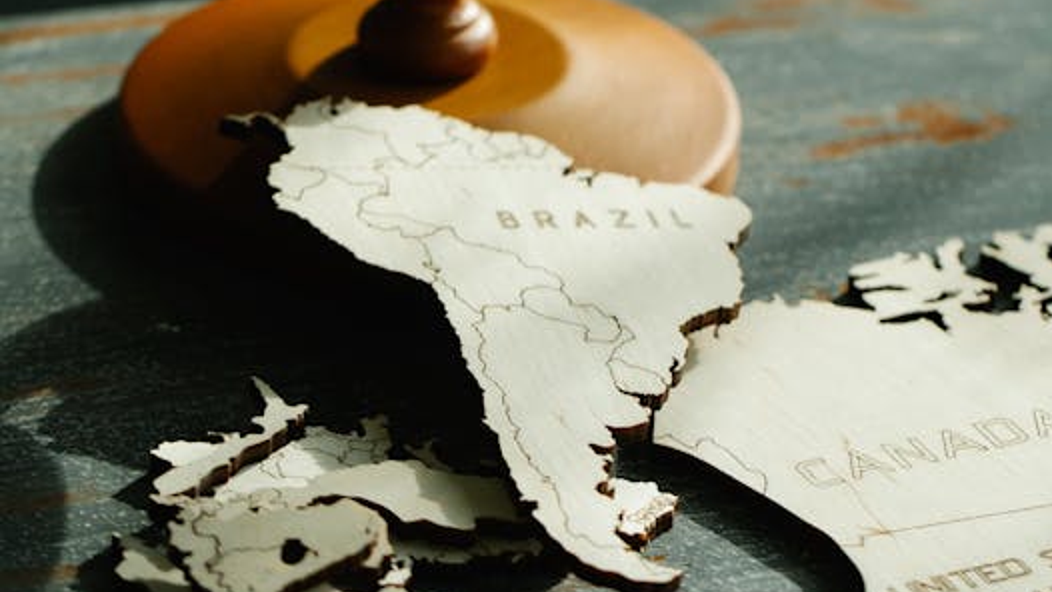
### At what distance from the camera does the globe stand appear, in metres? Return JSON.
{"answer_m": 0.796}

